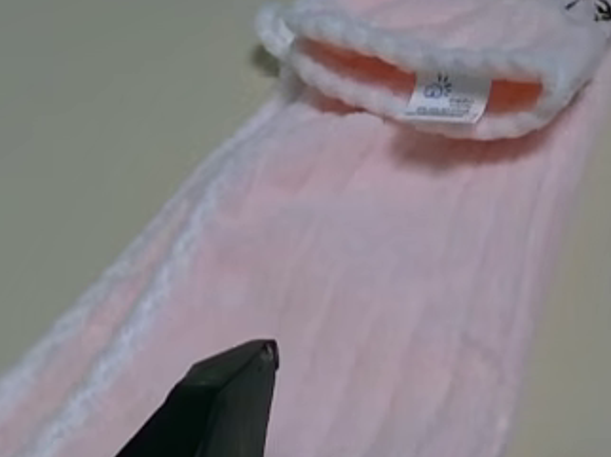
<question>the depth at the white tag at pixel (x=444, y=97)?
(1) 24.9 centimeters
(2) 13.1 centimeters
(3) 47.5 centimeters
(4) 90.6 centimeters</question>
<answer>1</answer>
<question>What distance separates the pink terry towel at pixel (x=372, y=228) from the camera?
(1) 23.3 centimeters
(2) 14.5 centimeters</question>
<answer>1</answer>
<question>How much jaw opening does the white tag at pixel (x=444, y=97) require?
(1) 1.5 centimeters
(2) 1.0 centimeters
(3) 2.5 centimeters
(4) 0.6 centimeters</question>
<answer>3</answer>
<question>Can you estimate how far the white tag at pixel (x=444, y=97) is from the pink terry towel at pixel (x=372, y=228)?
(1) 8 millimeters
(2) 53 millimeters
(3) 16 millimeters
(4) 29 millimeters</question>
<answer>2</answer>
